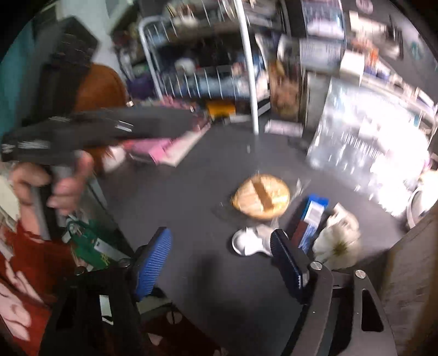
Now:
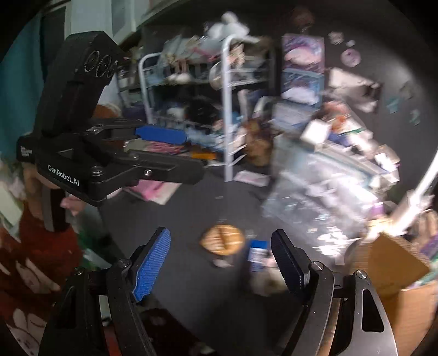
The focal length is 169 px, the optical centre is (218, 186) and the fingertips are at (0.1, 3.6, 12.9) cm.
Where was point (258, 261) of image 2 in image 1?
[315, 222]
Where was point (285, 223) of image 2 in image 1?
[337, 172]
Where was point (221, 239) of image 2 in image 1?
[258, 197]
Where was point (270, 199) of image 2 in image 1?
[316, 145]
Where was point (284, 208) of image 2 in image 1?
[332, 154]
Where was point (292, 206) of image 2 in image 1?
[341, 150]
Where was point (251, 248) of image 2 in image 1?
[306, 203]
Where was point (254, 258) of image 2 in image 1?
[311, 218]
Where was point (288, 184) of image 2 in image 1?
[333, 125]
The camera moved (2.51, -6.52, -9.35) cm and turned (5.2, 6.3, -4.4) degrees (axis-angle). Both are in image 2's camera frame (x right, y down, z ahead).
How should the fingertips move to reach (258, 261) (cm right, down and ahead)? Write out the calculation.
In image 1: (315, 222)
Lens distortion: too large to triangulate
Depth by eye ≈ 27.5 cm
Right of the camera ≈ 7.2 cm
Down from the camera ≈ 13.4 cm
From the fingertips = (right, down, depth) - fingertips = (7.2, 13.4, 27.5) - (0.1, 3.6, 12.9) = (7.1, 9.8, 14.6) cm
Would the fingertips close on that exact spot? no
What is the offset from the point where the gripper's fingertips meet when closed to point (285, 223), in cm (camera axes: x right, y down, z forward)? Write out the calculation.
In image 1: (337, 172)
Lens distortion: too large to triangulate
Depth by eye ≈ 33.9 cm
Right of the camera ≈ 14.6 cm
Down from the camera ≈ 7.9 cm
From the fingertips = (right, down, depth) - fingertips = (14.6, 7.9, 33.9) - (0.1, 3.6, 12.9) = (14.5, 4.3, 21.0) cm
Would the fingertips close on that exact spot? no
